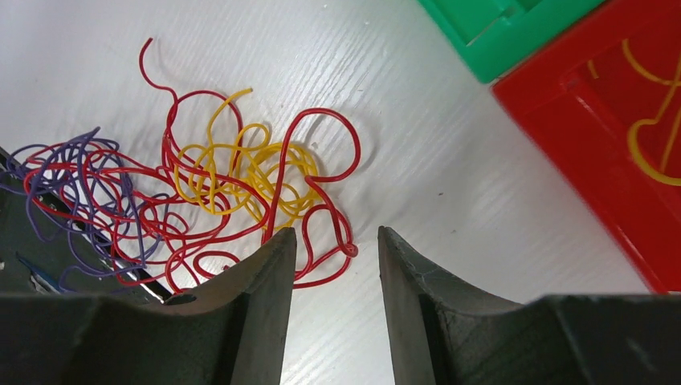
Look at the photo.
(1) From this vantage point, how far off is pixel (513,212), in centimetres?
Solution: Close to 16.7 centimetres.
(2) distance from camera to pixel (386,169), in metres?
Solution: The depth is 0.179 metres.
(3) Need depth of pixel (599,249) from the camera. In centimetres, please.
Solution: The depth is 16.0 centimetres.
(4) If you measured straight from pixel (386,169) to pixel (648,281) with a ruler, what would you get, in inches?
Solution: approx 4.5 inches
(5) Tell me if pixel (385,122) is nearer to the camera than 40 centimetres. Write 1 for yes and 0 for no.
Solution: 1
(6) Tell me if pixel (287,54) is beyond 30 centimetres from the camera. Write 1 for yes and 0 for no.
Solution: 0
